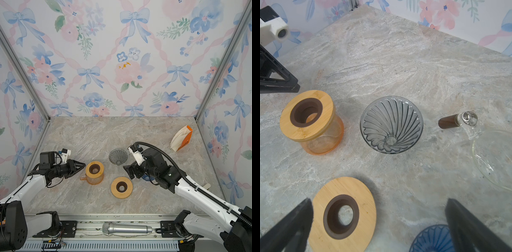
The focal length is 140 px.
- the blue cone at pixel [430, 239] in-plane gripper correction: right 2.8 inches and down 5.0 inches
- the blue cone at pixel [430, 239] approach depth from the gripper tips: 1.7 inches
